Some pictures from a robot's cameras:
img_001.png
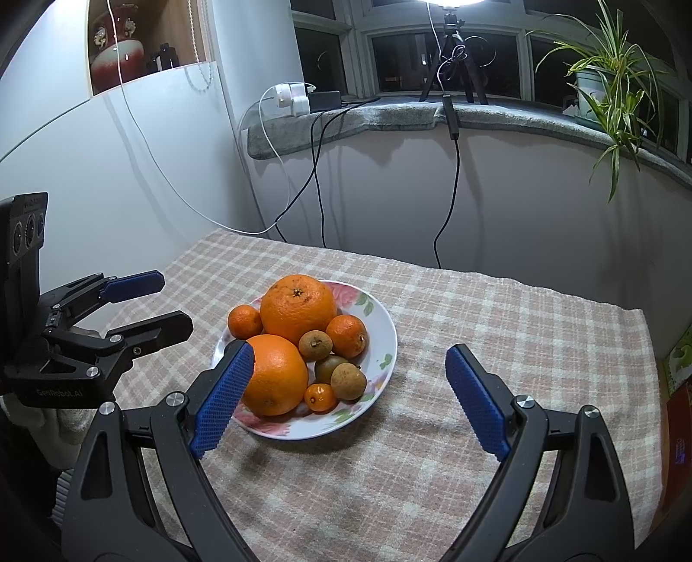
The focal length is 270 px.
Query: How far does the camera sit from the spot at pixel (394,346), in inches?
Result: 8.5
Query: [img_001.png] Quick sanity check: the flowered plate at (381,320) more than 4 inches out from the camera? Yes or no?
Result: Yes
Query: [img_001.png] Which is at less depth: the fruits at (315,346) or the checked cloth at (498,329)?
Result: fruits
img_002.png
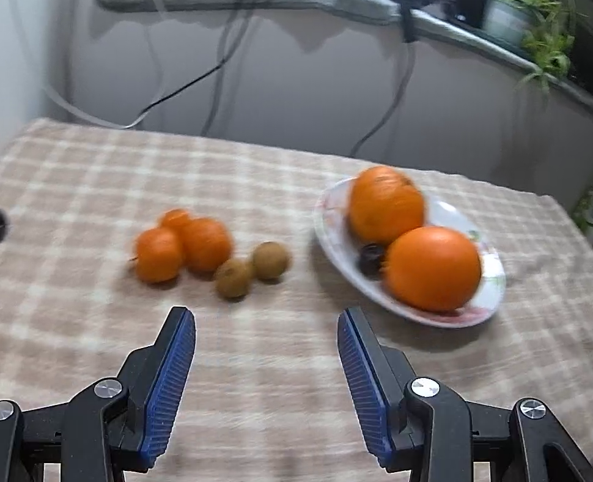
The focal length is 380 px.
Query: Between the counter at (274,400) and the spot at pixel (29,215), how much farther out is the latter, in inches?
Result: 1.9
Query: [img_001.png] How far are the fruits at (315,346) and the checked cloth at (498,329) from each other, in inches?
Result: 7.4
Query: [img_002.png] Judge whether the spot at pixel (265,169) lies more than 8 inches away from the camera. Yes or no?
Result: Yes
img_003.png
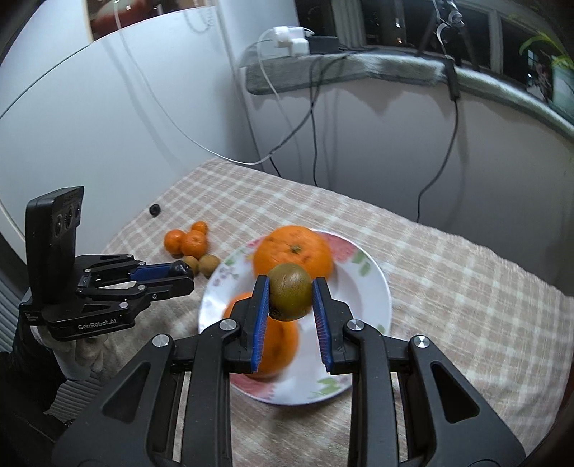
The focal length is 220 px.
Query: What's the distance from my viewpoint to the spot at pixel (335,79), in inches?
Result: 13.2
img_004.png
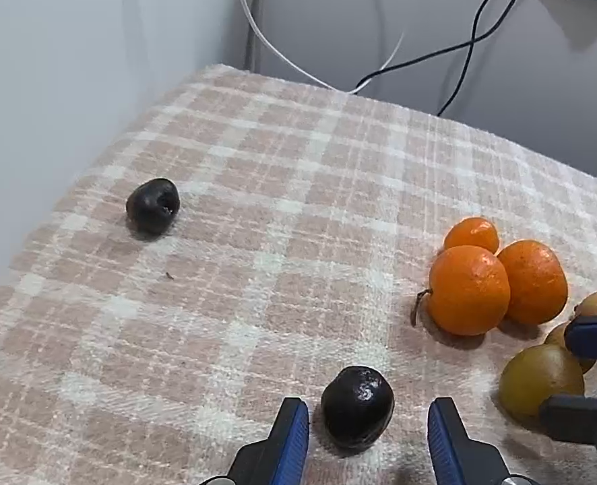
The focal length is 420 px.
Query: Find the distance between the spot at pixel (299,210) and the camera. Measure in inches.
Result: 8.1
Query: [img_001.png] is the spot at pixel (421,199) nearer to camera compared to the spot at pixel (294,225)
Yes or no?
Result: Yes
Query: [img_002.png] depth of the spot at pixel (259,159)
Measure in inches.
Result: 15.8
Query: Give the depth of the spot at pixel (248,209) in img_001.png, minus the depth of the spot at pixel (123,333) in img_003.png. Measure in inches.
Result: 17.2
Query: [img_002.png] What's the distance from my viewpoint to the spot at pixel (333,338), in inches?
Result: 9.8
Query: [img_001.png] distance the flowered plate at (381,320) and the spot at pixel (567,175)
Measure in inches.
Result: 14.2
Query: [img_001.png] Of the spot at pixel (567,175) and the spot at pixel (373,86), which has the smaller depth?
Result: spot at pixel (567,175)
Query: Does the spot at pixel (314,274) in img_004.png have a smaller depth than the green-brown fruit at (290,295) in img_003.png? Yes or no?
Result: No
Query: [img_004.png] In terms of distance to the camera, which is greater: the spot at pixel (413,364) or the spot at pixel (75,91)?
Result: spot at pixel (75,91)
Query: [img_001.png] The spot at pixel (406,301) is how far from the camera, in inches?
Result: 11.9
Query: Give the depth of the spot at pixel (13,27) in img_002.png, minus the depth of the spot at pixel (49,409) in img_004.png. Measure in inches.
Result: 5.9
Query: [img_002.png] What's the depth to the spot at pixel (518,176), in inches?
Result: 28.6
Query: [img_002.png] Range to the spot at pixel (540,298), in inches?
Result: 13.6
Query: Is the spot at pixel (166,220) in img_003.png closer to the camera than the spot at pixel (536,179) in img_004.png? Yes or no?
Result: No
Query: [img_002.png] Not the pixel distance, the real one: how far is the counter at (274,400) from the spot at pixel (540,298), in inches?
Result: 12.3
